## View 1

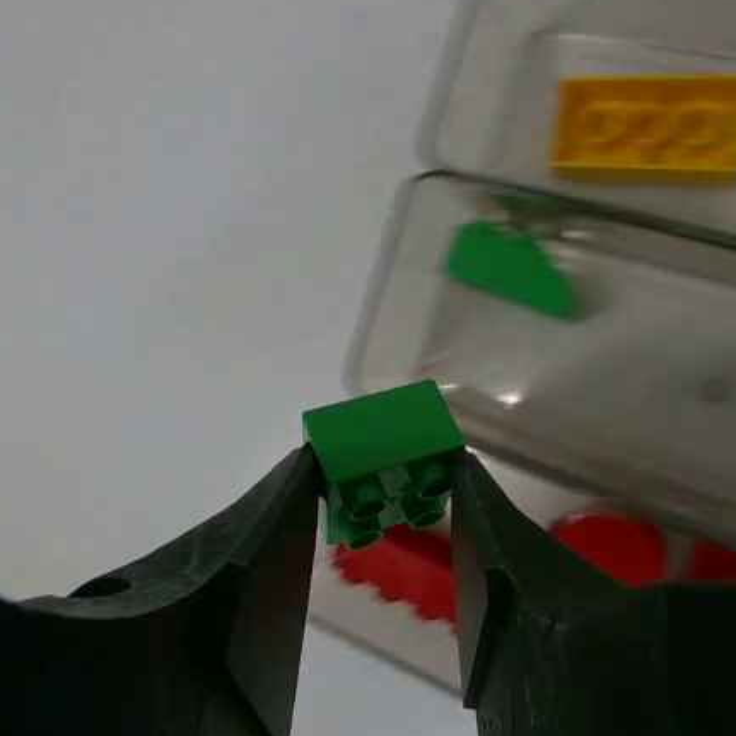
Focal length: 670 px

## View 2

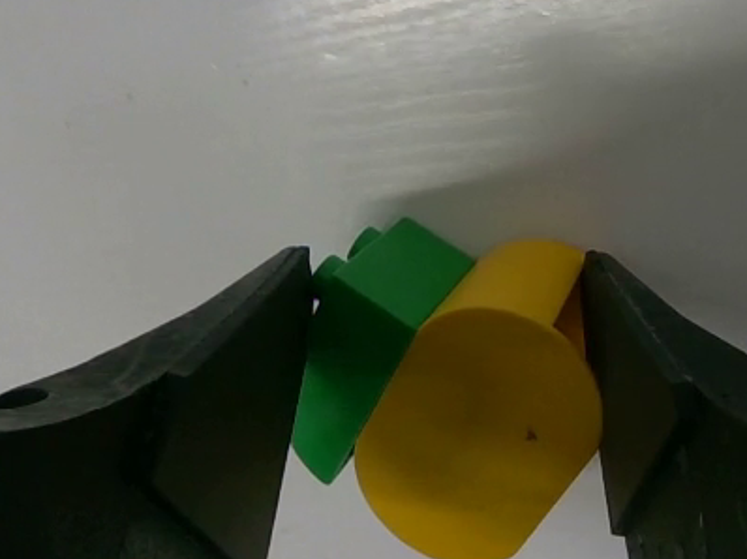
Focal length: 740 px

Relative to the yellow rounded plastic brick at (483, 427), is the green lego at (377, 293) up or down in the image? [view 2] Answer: up
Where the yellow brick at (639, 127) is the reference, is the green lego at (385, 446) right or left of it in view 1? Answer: left
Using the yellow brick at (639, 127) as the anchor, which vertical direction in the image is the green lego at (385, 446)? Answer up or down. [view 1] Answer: down
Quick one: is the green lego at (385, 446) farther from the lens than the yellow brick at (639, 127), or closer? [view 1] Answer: closer
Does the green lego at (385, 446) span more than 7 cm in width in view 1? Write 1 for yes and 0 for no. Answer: 0
